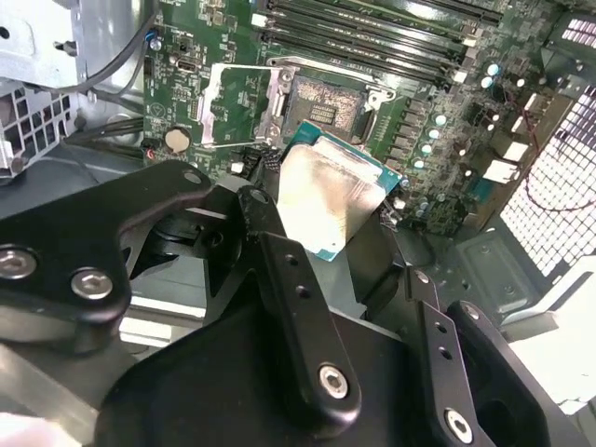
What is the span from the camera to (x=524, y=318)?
241 mm

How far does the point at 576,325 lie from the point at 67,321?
0.908 feet

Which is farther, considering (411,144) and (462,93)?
(411,144)

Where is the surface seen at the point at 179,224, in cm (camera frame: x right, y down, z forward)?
(-3.2, 0.1, 10.1)

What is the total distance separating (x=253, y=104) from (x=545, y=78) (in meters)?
0.22

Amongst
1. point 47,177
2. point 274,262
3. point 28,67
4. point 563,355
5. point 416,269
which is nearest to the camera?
point 274,262

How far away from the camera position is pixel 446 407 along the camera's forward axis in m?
0.07

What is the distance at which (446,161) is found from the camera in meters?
0.32

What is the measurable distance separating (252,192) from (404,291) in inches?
2.19

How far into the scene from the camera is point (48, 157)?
31.9cm

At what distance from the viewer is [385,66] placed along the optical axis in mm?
276

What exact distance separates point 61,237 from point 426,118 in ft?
0.95

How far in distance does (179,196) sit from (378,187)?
79 millimetres

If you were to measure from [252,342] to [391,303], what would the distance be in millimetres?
56

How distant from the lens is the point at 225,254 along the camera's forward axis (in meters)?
0.11

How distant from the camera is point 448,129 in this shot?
0.30 m

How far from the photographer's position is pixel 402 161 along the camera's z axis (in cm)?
32.3

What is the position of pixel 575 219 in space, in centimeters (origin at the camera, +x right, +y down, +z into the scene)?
(18.0, -0.2, 23.6)

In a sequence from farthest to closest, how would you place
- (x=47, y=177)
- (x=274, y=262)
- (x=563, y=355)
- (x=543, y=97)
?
(x=47, y=177) → (x=543, y=97) → (x=563, y=355) → (x=274, y=262)

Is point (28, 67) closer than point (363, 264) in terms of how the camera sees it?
No

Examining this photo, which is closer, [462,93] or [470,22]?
[470,22]

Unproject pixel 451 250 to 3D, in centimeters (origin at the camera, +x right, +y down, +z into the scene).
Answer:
(13.6, 2.5, 32.3)

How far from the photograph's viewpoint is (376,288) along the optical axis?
0.421ft
